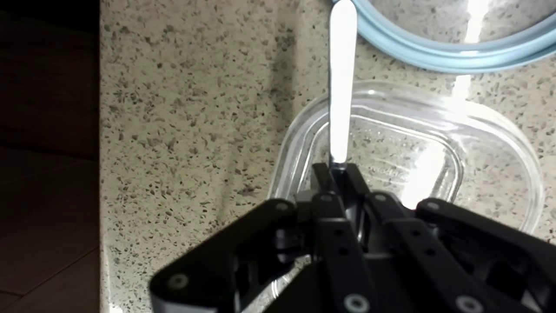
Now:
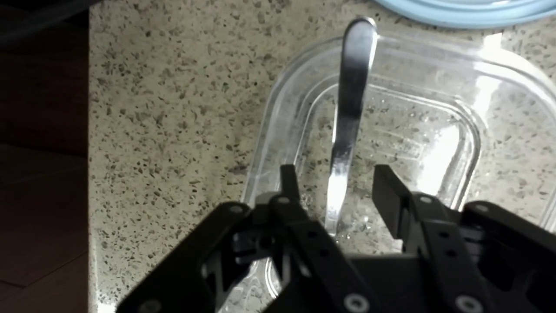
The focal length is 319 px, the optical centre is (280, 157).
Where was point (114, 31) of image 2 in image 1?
[126, 62]
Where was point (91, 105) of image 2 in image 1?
[103, 131]
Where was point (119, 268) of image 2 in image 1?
[132, 282]
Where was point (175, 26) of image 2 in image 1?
[186, 59]
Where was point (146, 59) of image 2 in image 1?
[157, 89]
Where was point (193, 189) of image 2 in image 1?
[204, 209]
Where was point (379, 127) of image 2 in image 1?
[375, 155]
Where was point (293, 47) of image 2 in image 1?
[298, 82]
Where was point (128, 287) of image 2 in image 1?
[141, 299]
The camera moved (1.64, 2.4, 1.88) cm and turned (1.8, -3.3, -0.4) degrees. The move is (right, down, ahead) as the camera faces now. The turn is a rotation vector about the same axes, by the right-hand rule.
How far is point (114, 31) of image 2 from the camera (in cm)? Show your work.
In image 1: (126, 62)
Lens distortion: small
Corrected for the turn = (126, 62) rotated by (-1.8, 3.3, 0.4) degrees = (150, 74)
Disparity in y = 74 - 31 = 43 px
Pixels from centre = 74 - 157 = -83 px
Depth = (focal length · move down - pixels from centre · move ahead) / disparity = (319 · 2.4 - (-83) · 1.88) / 43 = (765.6 - (-156.04)) / 43 = 921.64 / 43 = 21.4 cm
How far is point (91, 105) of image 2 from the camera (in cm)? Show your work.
In image 1: (103, 131)
Lens distortion: small
Corrected for the turn = (103, 131) rotated by (-1.8, 3.3, 0.4) degrees = (127, 141)
Disparity in x = 127 - 91 = 36 px
Pixels from centre = 127 - 280 = -153 px
Depth = (focal length · move right - pixels from centre · move ahead) / disparity = (319 · 1.64 - (-153) · 1.88) / 36 = (523.16 - (-287.64)) / 36 = 810.8 / 36 = 22.5 cm
